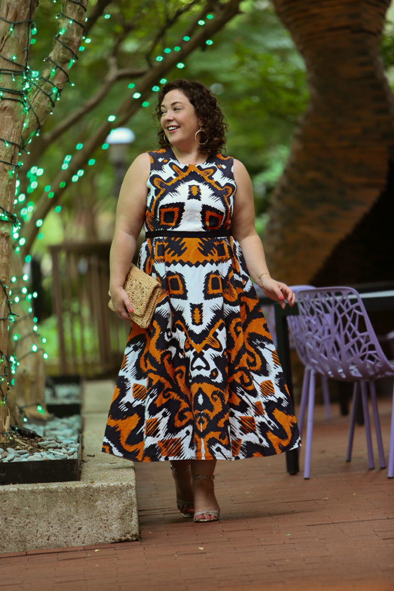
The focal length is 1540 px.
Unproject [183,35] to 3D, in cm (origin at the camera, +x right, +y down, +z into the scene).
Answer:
(-12, -226, 1336)

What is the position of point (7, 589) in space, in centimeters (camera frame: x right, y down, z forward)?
(-68, 104, 547)

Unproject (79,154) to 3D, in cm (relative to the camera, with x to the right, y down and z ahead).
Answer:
(-105, -125, 1364)

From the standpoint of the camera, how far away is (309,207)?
14.3m

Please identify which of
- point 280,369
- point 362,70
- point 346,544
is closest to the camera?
point 346,544

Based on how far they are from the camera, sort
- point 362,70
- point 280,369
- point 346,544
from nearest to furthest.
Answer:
point 346,544 → point 280,369 → point 362,70

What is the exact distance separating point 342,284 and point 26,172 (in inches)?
188

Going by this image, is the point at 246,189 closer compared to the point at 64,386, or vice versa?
the point at 246,189

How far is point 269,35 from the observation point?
2381cm

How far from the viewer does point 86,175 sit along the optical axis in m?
33.2

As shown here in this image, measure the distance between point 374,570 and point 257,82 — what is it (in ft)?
50.6

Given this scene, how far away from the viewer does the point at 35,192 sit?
1079 inches

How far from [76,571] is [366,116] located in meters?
8.59

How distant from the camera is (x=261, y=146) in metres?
33.3

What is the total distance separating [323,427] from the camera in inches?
487

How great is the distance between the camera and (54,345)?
31.4 meters

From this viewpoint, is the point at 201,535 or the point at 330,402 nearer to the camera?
the point at 201,535

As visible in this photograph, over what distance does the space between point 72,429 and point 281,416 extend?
265 cm

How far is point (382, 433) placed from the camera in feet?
36.9

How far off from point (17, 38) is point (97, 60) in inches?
580

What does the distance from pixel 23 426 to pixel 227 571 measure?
3509mm

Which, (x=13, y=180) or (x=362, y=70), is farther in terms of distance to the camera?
(x=362, y=70)

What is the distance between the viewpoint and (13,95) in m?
7.22
